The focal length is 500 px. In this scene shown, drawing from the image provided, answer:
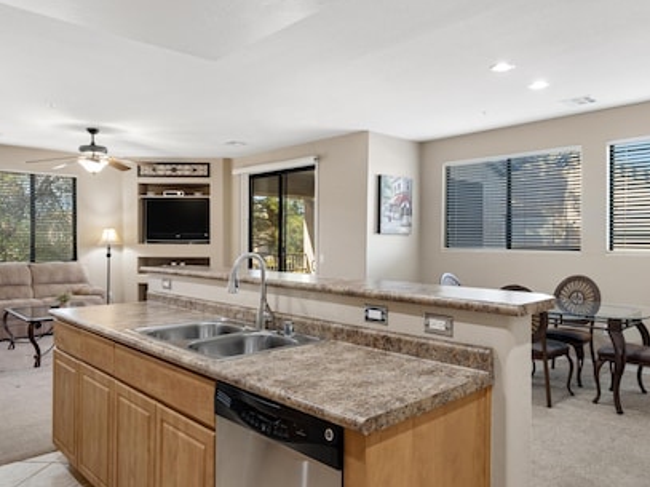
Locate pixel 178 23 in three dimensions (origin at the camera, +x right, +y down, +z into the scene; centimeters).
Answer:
(-79, -119, 274)

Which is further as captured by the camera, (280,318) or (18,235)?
(18,235)

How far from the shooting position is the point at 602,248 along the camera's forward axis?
197 inches

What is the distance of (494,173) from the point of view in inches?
238

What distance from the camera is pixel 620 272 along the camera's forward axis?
4.89 meters

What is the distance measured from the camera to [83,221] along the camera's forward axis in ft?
26.9

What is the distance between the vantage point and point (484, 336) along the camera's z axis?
5.30 ft

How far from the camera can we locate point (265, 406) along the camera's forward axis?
4.78ft

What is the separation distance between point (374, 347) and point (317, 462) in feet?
2.21

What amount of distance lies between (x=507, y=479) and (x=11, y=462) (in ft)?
9.53

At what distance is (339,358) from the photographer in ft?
5.93

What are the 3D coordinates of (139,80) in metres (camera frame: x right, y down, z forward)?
(-1.58, -1.39, 4.36)

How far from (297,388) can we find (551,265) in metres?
4.76

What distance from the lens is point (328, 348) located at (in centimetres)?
196

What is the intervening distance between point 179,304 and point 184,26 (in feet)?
5.36

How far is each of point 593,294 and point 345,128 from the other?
3.30 m

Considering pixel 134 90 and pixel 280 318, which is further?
pixel 134 90

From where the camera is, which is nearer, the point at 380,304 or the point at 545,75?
the point at 380,304

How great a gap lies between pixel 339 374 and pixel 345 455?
0.37m

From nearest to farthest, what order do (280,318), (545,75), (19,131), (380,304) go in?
(380,304) < (280,318) < (545,75) < (19,131)

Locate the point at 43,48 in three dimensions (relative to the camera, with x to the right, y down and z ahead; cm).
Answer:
(-198, -138, 364)

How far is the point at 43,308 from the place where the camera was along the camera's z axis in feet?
19.8

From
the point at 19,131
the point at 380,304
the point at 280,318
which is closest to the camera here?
the point at 380,304
